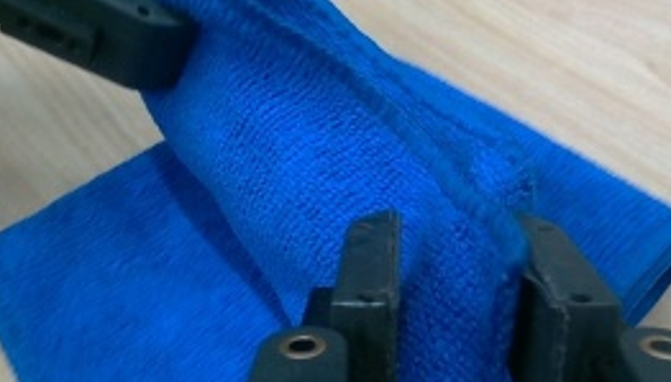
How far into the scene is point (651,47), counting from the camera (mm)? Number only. 207
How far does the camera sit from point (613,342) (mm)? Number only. 64
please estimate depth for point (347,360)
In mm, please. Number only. 63
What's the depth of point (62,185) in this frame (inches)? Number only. 8.2
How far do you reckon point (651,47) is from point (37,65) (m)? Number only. 0.261
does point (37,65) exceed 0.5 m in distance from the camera No
